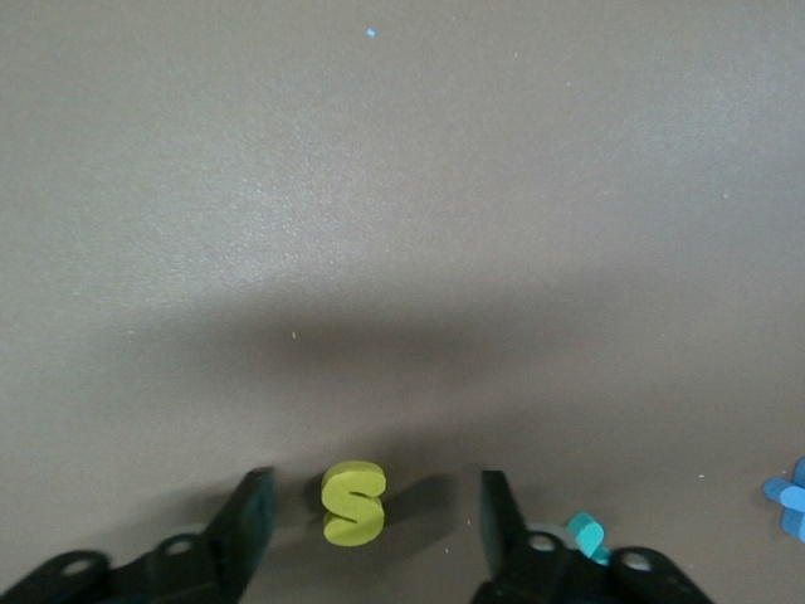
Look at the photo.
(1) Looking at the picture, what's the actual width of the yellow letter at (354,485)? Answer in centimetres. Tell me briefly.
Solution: The true width of the yellow letter at (354,485) is 1.8 cm.
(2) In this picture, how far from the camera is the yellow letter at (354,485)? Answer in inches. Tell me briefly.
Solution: Relative to the camera, the yellow letter at (354,485) sits at a depth of 6.0 in.
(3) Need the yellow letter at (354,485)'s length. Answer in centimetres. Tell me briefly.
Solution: The length of the yellow letter at (354,485) is about 2.6 cm.
